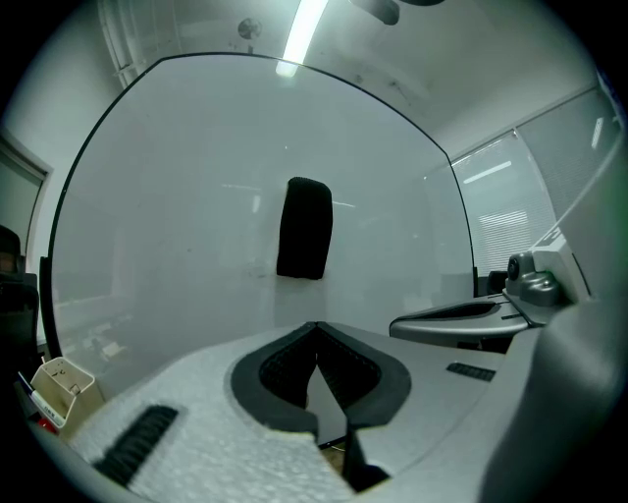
camera-nearest of the surface at (365,293) and the surface at (438,227): surface at (365,293)
depth order the surface at (187,271) vs the surface at (316,136) - farther: surface at (316,136)
nearer the camera, the surface at (380,180) or the surface at (194,292): surface at (194,292)
depth of the surface at (294,162) (mm): 186
